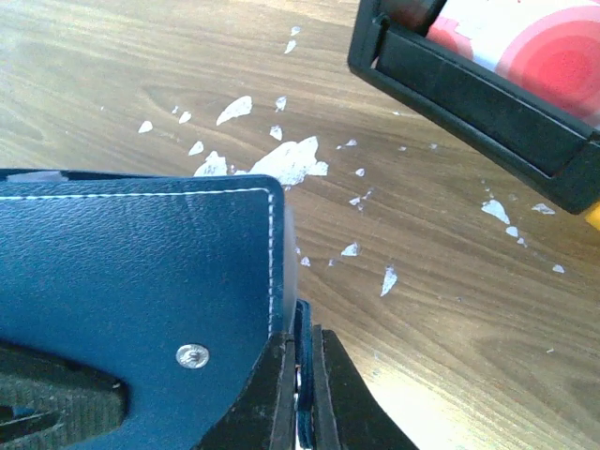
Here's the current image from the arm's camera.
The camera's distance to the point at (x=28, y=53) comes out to 13.1 inches.
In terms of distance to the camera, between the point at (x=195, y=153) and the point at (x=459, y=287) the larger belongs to the point at (x=195, y=153).
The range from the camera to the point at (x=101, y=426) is 4.1 inches.
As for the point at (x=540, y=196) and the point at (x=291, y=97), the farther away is the point at (x=291, y=97).
